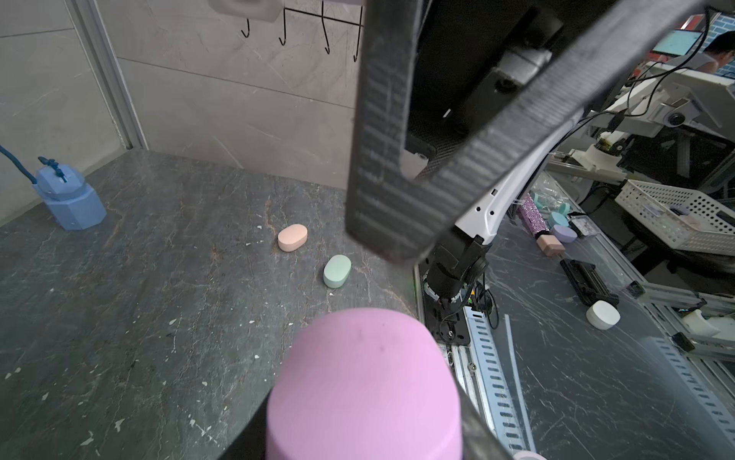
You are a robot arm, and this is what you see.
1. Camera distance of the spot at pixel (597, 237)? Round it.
~72 cm
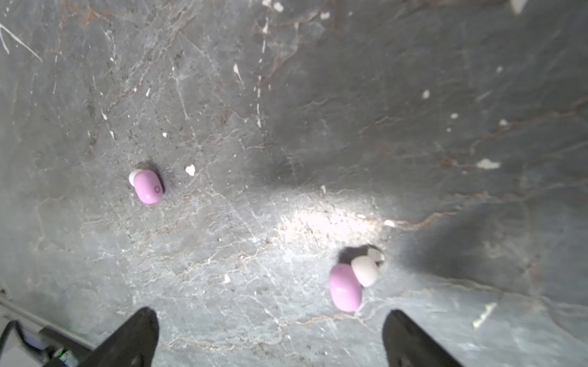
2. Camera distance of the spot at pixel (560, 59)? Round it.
~8 cm
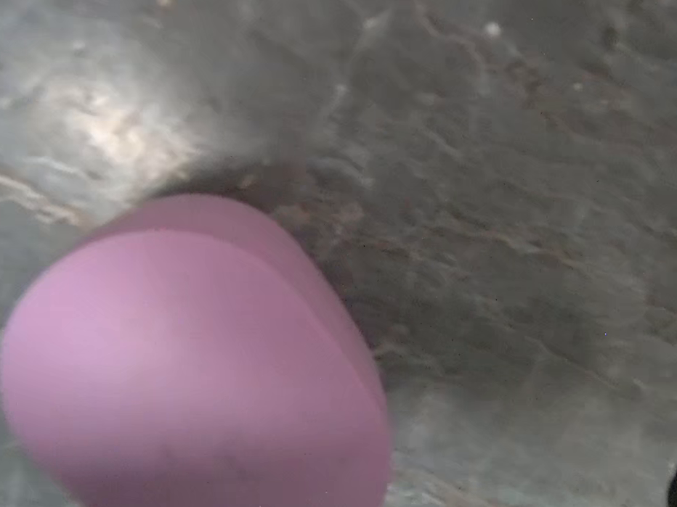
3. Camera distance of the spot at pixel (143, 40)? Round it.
~8 cm
